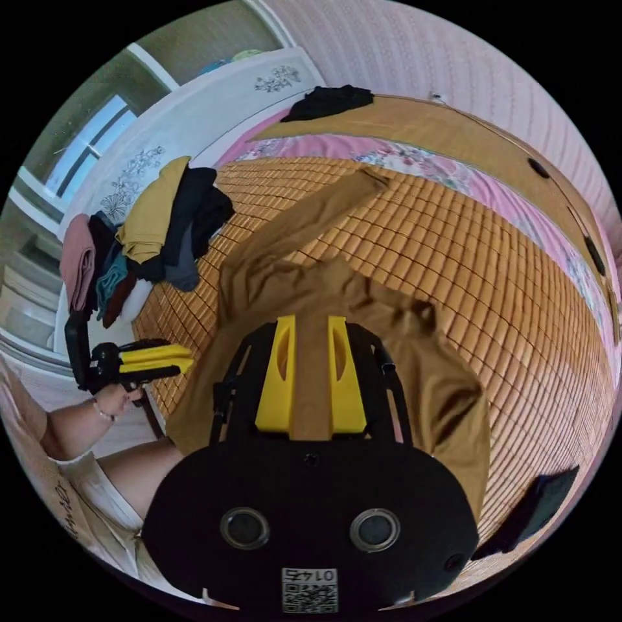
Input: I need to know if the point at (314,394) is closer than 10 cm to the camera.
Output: nope
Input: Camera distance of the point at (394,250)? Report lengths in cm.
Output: 29.4 cm
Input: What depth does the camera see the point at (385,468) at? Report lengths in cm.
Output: 3.9 cm
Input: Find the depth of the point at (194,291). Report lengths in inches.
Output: 16.9 in
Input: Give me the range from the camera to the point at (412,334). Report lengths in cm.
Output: 24.0 cm
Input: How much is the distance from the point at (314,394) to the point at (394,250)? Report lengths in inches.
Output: 10.9 in
